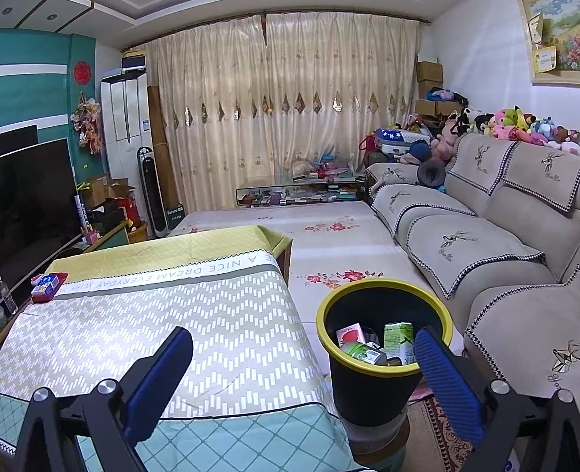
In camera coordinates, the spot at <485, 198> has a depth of 1413 millimeters.
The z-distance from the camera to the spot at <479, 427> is 49 millimeters.
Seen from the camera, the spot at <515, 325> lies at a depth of 573 millimeters.
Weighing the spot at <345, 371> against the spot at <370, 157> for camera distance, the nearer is the spot at <345, 371>.
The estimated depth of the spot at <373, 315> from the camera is 512 millimeters.
